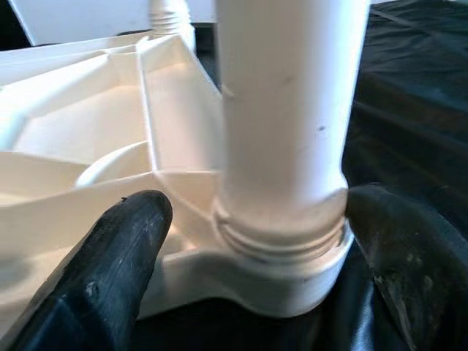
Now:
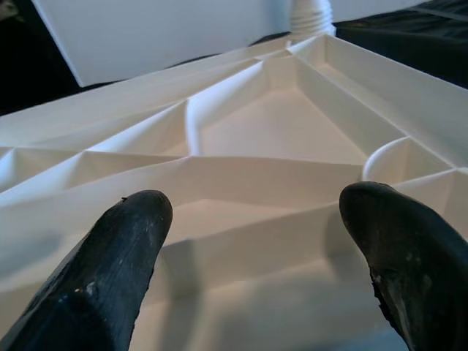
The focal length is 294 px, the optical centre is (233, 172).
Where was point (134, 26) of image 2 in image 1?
out of view
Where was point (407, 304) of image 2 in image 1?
on the gripper
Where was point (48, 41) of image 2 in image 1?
out of view
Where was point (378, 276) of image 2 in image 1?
on the gripper
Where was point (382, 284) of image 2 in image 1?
on the gripper
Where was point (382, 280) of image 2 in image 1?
on the gripper
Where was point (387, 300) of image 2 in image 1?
on the gripper
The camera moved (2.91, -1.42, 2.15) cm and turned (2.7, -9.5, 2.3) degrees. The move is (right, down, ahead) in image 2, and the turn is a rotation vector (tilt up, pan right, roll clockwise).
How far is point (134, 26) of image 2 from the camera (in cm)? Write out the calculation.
Match in image 1: out of view, so can't triangulate
Estimated depth ≈ 53.0 cm
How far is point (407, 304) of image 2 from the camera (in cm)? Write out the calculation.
Match in image 1: it moves with the camera, so can't triangulate
Estimated depth ≈ 6.7 cm
